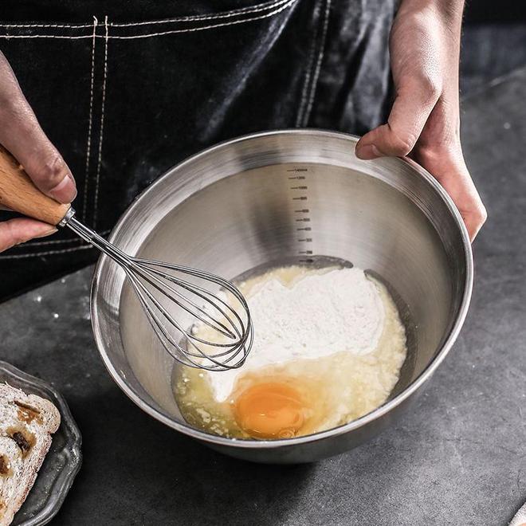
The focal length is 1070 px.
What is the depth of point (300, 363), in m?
0.689
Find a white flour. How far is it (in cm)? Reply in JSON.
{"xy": [308, 320], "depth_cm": 70.7}
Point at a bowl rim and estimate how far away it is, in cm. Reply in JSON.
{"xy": [319, 434], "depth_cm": 56.4}
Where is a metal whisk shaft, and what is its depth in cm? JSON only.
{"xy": [188, 302], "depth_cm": 67.7}
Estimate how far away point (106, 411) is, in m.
0.709
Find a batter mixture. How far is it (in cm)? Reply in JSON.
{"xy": [301, 357], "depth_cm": 69.1}
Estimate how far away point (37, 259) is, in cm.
80.5
